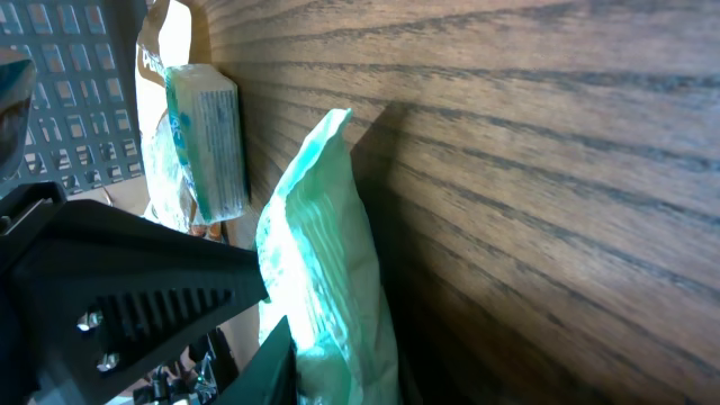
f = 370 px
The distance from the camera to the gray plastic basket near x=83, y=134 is 17.1 inches.
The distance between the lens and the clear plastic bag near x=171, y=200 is 11.4 inches.
